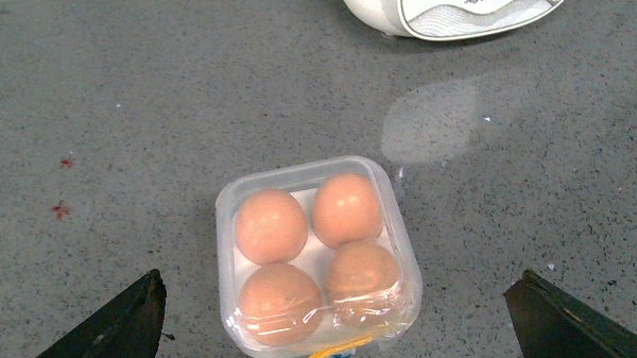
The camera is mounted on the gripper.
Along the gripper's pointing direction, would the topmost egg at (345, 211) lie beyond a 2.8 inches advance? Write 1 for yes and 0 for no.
1
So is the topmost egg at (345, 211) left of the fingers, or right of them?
The topmost egg at (345, 211)? right.
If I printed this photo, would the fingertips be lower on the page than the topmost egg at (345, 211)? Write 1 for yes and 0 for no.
1.
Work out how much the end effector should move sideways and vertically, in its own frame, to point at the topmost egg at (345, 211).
Move the gripper 0.7 inches right and 1.9 inches down.
